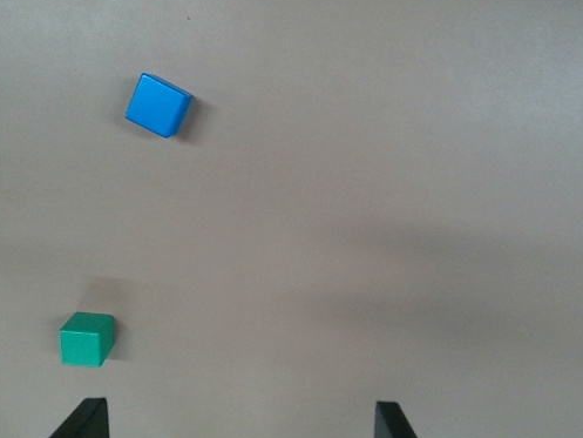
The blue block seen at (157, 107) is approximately 5.3 cm in width.
